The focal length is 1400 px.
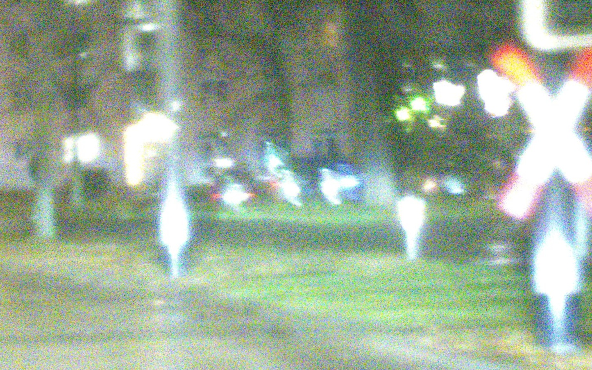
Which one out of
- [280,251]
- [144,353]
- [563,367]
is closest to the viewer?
[563,367]

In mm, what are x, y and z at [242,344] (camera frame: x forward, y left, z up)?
(11706, 449, -1323)

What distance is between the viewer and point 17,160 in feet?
242

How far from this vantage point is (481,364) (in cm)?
1012

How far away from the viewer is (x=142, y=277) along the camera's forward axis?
1753 cm

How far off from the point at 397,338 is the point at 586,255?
9160 mm

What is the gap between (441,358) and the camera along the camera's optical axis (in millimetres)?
10617

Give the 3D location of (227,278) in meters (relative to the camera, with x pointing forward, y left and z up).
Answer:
(18.09, 0.88, -1.20)

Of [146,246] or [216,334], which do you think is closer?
[216,334]

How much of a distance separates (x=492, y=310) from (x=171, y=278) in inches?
208

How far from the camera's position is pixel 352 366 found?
10.4 meters

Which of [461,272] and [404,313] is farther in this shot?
[461,272]

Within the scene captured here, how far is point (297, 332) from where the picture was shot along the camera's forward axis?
1251cm

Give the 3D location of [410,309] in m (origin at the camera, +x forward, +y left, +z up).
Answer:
(13.96, -1.13, -1.22)

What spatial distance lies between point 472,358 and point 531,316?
320cm

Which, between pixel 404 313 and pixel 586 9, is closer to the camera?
pixel 404 313

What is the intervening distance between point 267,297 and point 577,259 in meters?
5.96

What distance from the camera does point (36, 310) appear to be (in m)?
14.7

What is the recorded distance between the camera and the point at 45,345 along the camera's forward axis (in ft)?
38.2

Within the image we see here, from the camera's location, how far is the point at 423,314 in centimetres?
1322

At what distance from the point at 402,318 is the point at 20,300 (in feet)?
16.2

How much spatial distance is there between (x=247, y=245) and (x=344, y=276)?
5931mm

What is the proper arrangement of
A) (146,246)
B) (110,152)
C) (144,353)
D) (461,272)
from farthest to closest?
(110,152)
(146,246)
(461,272)
(144,353)
